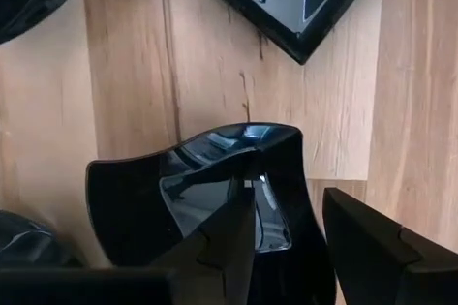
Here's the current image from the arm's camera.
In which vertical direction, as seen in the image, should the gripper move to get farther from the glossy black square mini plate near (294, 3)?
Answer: Down
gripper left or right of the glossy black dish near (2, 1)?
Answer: Right
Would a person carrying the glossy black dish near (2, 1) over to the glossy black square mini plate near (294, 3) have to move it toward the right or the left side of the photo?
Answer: Right
